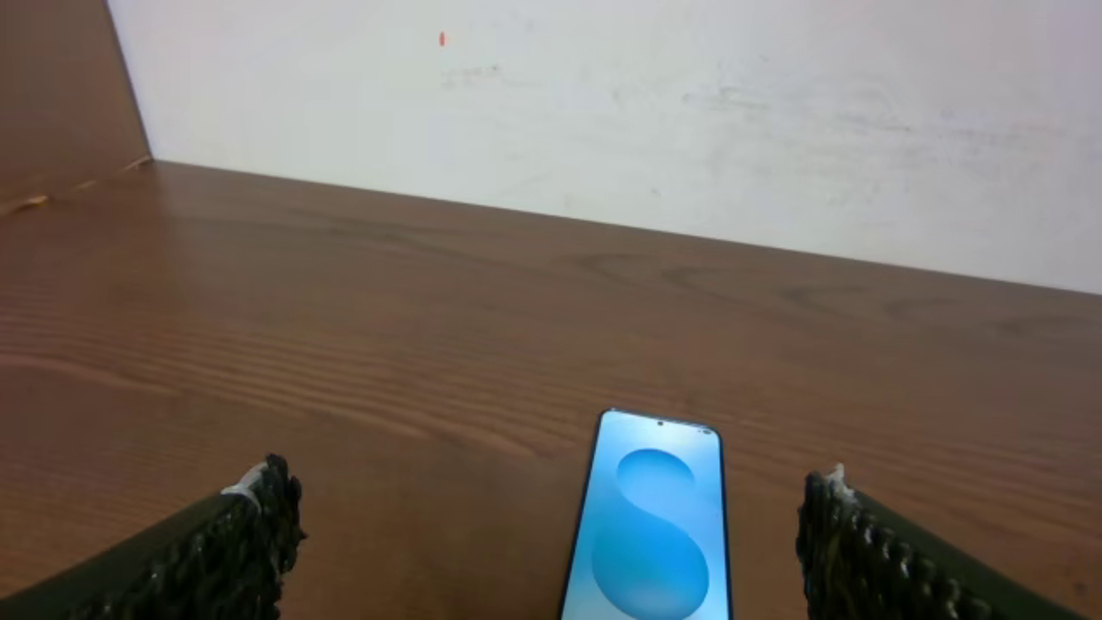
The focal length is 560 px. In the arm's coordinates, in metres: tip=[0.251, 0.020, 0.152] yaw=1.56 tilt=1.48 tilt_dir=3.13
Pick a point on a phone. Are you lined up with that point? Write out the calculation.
Phone: at (651, 538)
Spot straight below the gripper: below the image
Offset right in the image ≈ 0.063 m
Offset up in the image ≈ 0.114 m
Image right, in the arm's axes = (cos(yaw), sin(yaw)) = (cos(1.56), sin(1.56)) = (0.011, 1.000)
Image up, in the arm's axes = (-sin(yaw), cos(yaw)) = (-1.000, 0.011)
Move = offset right · image right + offset up · image up = 0.063 · (0.011, 1.000) + 0.114 · (-1.000, 0.011) = (-0.113, 0.064) m
New position = tip + move = (0.251, 0.020) + (-0.113, 0.064) = (0.138, 0.084) m
Distance to move = √((-0.113)² + 0.064²) = 0.130 m
Lined up (within 0.02 m)? 0.130 ≥ 0.02, so no
